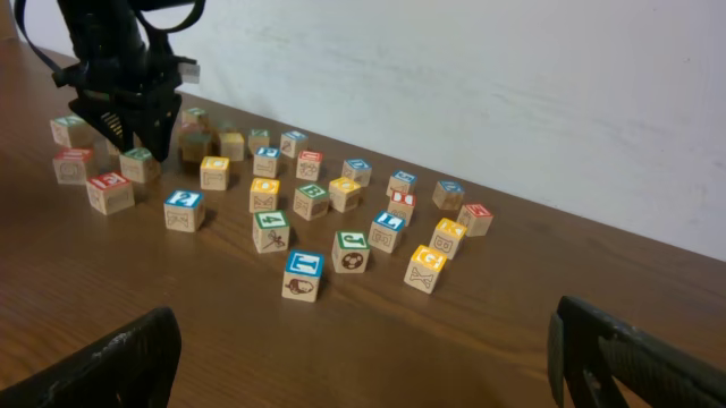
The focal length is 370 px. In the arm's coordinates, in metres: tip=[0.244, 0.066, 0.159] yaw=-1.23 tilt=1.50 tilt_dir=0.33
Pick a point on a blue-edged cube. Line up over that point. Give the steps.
Blue-edged cube: at (303, 268)
Spot straight below the gripper: below the picture
Offset right in the picture ≈ -0.028 m
Offset up in the picture ≈ 0.183 m
Picture right, in the arm's axes = (cos(yaw), sin(yaw)) = (cos(-1.23), sin(-1.23)) = (0.334, -0.942)
Picture up, in the arm's axes = (-sin(yaw), cos(yaw)) = (0.942, 0.334)
Move = offset right * picture right + offset up * picture up = -0.028 * (0.334, -0.942) + 0.183 * (0.942, 0.334) = (0.163, 0.087) m
Target = tip + move = (0.244, 0.066) + (0.163, 0.087) = (0.407, 0.153) m
Length of the move = sqrt(0.163^2 + 0.087^2) = 0.185 m
Lined up before the move (within 0.02 m)? 0.185 >= 0.02, so no
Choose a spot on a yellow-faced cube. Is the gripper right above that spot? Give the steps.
Yellow-faced cube: at (427, 262)
Spot straight below the gripper: below the picture
Offset right in the picture ≈ 0.088 m
Offset up in the picture ≈ 0.220 m
Picture right, in the arm's axes = (cos(yaw), sin(yaw)) = (cos(-1.23), sin(-1.23)) = (0.334, -0.942)
Picture up, in the arm's axes = (-sin(yaw), cos(yaw)) = (0.942, 0.334)
Move = offset right * picture right + offset up * picture up = 0.088 * (0.334, -0.942) + 0.220 * (0.942, 0.334) = (0.237, -0.009) m
Target = tip + move = (0.244, 0.066) + (0.237, -0.009) = (0.481, 0.057) m
Length of the move = sqrt(0.237^2 + (-0.009)^2) = 0.237 m
Lined up (within 0.02 m)? 0.237 >= 0.02, so no
